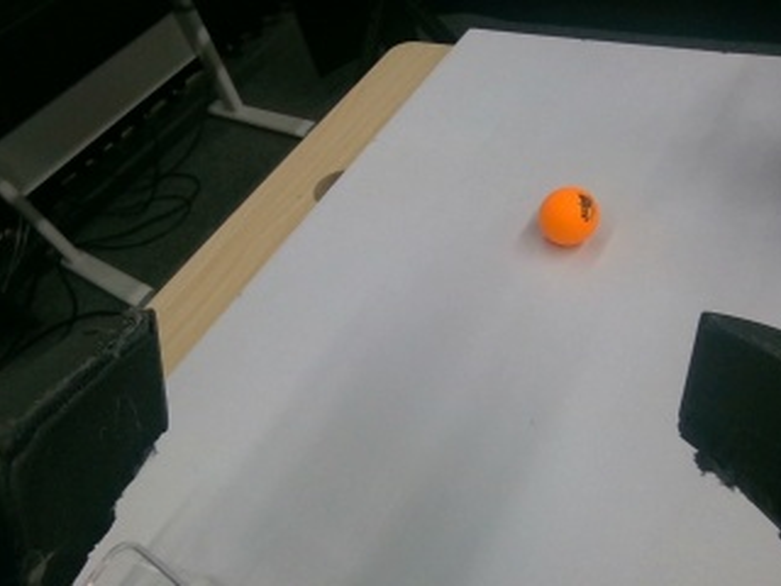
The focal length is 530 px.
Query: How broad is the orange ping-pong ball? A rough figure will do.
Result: 4 centimeters
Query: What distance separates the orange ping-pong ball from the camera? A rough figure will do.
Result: 35 centimeters
